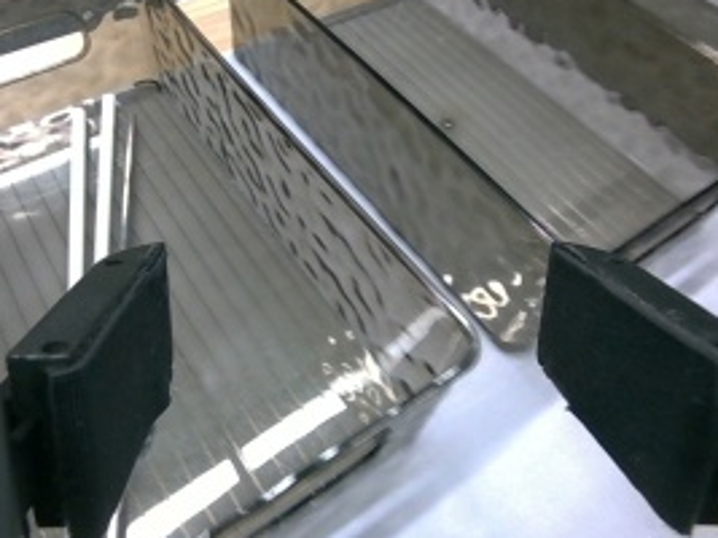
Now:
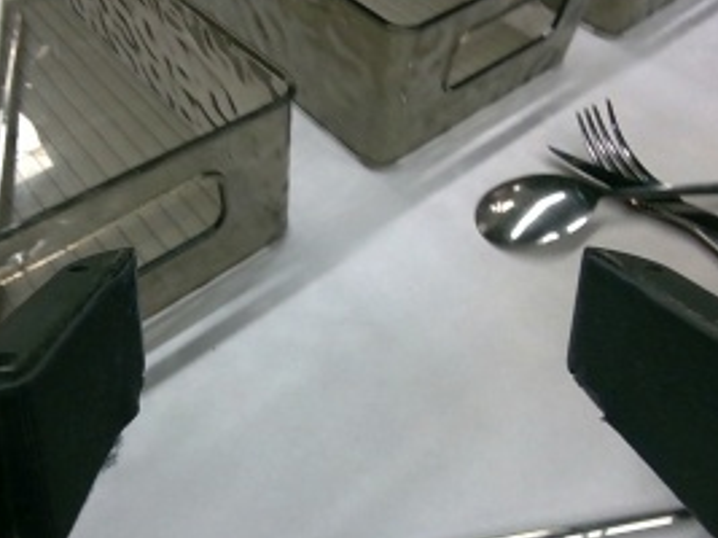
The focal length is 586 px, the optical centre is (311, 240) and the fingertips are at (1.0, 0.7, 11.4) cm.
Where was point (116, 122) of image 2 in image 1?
[233, 263]
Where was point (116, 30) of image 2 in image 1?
[239, 161]
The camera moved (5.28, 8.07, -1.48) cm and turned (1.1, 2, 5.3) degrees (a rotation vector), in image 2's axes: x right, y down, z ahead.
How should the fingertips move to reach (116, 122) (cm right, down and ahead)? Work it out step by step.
Same point in image 1: (233, 263)
Lens distortion: small
With the camera's turn undone = (233, 263) rotated by (-1.1, -2, -5.3) degrees = (215, 283)
Disparity in y = 283 - 122 = 161 px
Pixels from centre = 283 - 240 = 43 px
Depth = (focal length * move down - pixels from centre * move ahead) / disparity = (586 * 8.07 - 43 * (-1.48)) / 161 = (4729.02 - (-63.64)) / 161 = 4792.66 / 161 = 29.8 cm
Right of the camera = (x - centre x) * depth / focal length = (116 - 311) * 29.8 / 586 = -9.9 cm
Down from the camera = (y - centre y) * depth / focal length = (122 - 240) * 29.8 / 586 = -6.0 cm
Offset = (right, down, depth) - fingertips = (-9.9, -6.0, 29.8) - (1.0, 0.7, 11.4) = (-10.9, -6.7, 18.4) cm
Between the fingers? no
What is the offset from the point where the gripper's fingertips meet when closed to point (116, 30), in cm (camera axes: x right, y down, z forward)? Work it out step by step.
Same point in image 1: (239, 161)
Lens distortion: small
With the camera's turn undone = (239, 161) rotated by (-1.1, -2, -5.3) degrees = (212, 180)
Disparity in y = 180 - 30 = 150 px
Pixels from centre = 180 - 240 = -60 px
Depth = (focal length * move down - pixels from centre * move ahead) / disparity = (586 * 8.07 - (-60) * (-1.48)) / 150 = (4729.02 - 88.8) / 150 = 4640.22 / 150 = 30.9 cm
Right of the camera = (x - centre x) * depth / focal length = (116 - 311) * 30.9 / 586 = -10.3 cm
Down from the camera = (y - centre y) * depth / focal length = (30 - 240) * 30.9 / 586 = -11.1 cm
Offset = (right, down, depth) - fingertips = (-10.3, -11.1, 30.9) - (1.0, 0.7, 11.4) = (-11.3, -11.8, 19.5) cm
Between the fingers? no
